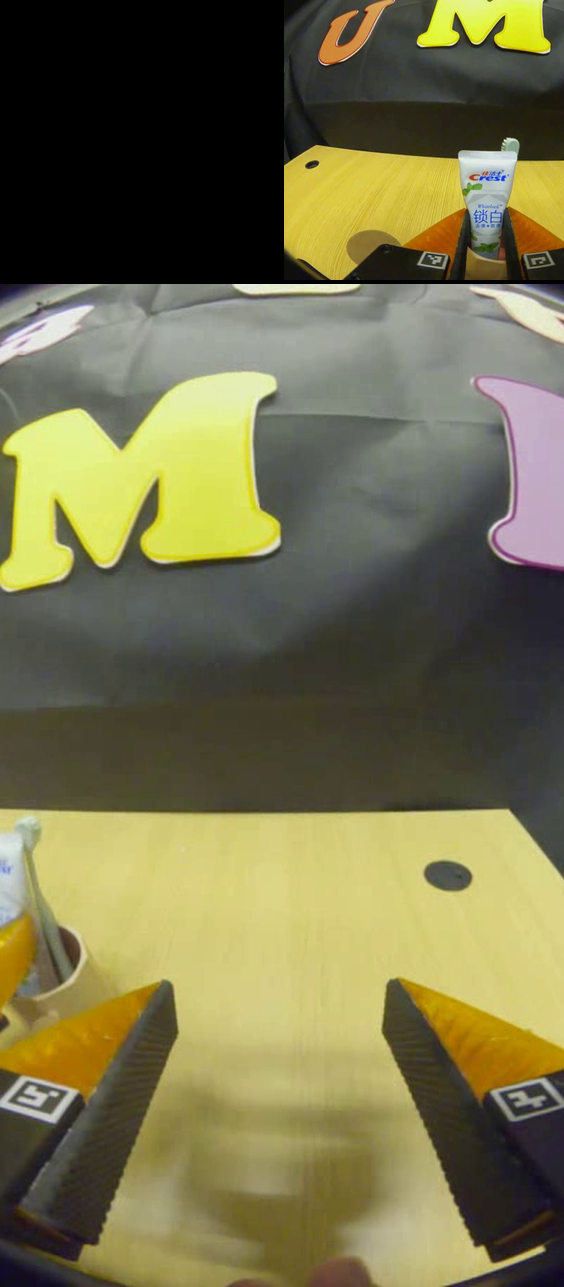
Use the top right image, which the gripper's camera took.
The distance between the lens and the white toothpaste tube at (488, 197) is 11.0 cm.
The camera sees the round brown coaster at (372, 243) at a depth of 19.3 cm.
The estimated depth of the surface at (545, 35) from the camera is 26.7 cm.
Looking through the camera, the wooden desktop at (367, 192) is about 31.6 cm away.
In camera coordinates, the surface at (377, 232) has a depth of 21.4 cm.
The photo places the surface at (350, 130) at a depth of 49.7 cm.
